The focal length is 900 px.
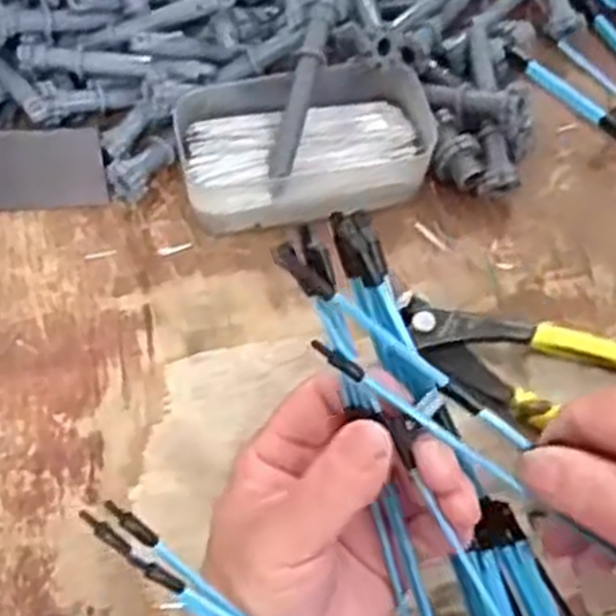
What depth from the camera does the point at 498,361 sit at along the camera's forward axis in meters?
0.407

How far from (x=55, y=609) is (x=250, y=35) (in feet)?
0.980

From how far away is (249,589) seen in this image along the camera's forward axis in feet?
0.909

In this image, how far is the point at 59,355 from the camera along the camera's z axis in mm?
396

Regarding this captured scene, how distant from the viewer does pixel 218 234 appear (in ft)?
1.423

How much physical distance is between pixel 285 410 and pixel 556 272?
0.185 metres

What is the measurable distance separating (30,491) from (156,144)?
182 millimetres

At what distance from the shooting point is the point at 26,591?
13.36 inches

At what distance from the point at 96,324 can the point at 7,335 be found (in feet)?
0.133

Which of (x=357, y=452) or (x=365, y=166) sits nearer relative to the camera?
(x=357, y=452)

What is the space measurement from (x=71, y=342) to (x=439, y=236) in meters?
0.182

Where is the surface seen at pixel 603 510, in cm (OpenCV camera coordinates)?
(8.8, 6.1, 27.0)

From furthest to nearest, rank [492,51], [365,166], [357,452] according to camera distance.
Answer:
[492,51] → [365,166] → [357,452]

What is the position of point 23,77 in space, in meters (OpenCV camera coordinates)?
(-0.141, -0.113, 0.444)

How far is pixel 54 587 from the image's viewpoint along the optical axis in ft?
1.119

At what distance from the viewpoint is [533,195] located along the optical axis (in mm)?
460

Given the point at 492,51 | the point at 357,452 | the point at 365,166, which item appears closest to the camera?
the point at 357,452

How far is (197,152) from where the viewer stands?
0.438 meters

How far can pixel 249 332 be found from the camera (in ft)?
1.352

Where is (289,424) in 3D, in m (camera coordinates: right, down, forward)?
(-0.007, 0.041, 0.307)

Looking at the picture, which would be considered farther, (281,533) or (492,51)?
(492,51)

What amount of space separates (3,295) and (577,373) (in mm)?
263
